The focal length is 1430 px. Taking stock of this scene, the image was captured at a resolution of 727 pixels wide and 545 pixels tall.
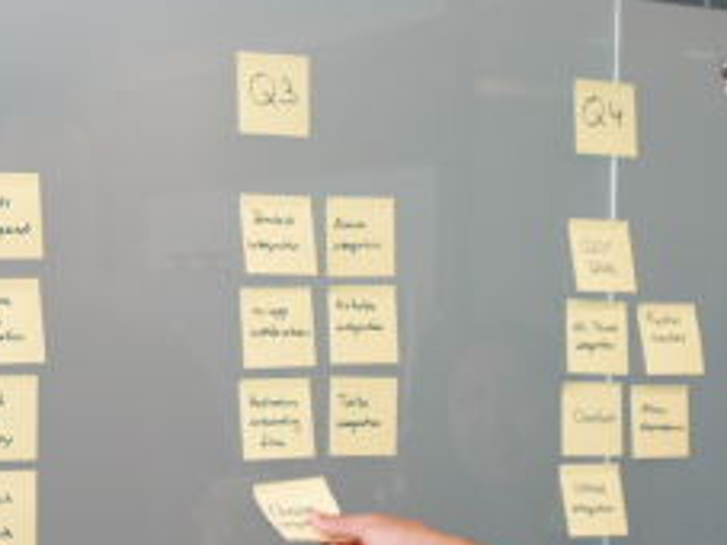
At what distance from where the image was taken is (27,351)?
1.82m

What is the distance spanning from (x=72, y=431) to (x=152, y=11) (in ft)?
1.89

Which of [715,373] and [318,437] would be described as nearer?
[318,437]

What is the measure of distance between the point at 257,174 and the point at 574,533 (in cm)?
77

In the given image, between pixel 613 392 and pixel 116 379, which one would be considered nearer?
pixel 116 379

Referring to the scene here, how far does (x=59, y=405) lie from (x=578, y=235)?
0.89 m

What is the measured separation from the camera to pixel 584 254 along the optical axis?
2.30 m

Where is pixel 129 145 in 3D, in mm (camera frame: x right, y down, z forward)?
(-315, -170, 1913)

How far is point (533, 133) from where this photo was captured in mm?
2258

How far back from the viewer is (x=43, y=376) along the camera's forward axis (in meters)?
1.83

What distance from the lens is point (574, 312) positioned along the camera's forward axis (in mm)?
2288

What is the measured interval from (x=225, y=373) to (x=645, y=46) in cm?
90

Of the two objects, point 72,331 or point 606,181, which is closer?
point 72,331

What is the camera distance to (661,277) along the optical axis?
2372 millimetres

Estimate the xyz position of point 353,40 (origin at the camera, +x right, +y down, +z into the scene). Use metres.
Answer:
(-0.02, -0.34, 2.11)

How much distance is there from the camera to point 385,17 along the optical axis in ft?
7.00

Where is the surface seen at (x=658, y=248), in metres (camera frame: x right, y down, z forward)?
(0.47, -0.04, 2.37)

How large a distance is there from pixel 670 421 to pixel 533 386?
27 centimetres

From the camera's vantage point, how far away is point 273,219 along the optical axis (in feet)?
6.60

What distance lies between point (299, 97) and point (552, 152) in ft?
1.46

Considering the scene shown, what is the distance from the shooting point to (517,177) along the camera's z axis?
2.24 m
